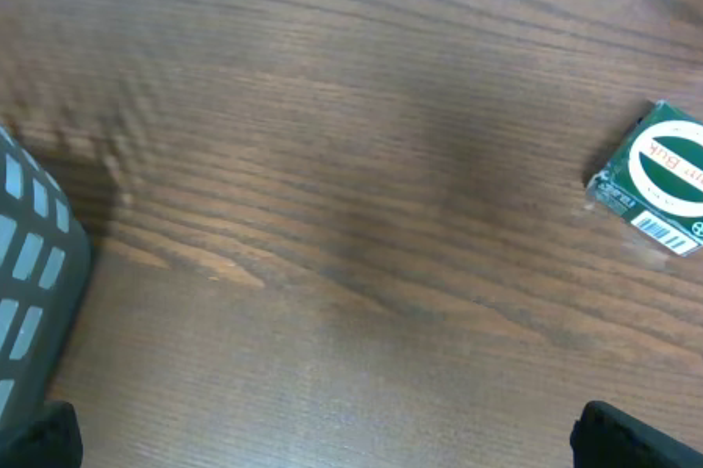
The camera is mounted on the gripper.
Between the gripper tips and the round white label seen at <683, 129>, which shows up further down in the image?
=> The gripper tips.
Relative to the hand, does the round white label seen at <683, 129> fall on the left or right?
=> right
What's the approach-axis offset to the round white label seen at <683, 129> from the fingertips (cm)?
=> 21.2
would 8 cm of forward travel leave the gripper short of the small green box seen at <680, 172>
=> Yes.
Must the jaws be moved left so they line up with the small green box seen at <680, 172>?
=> No.
